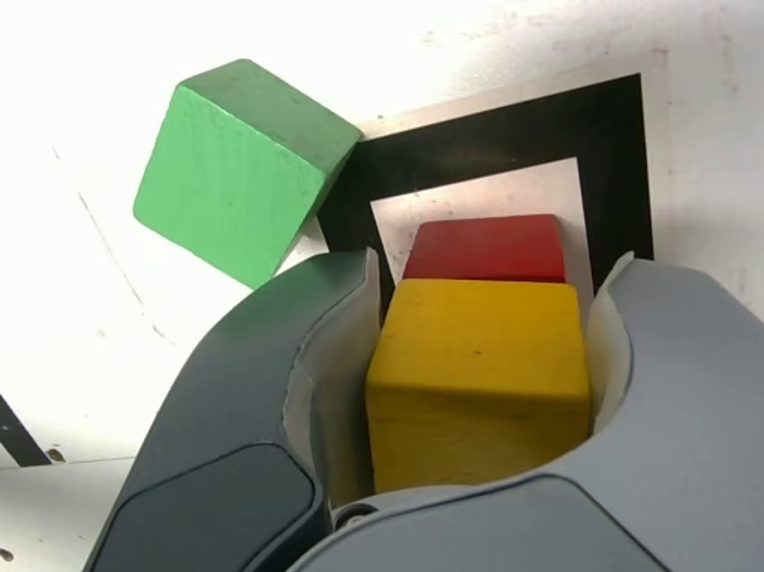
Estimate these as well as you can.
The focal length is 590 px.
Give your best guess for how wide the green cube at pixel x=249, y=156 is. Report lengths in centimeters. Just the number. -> 4.0
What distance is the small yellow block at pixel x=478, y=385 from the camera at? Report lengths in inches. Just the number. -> 4.2
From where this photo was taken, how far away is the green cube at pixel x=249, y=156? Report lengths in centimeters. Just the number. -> 13.7
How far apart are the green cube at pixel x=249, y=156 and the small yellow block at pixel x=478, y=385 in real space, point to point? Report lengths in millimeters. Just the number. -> 76
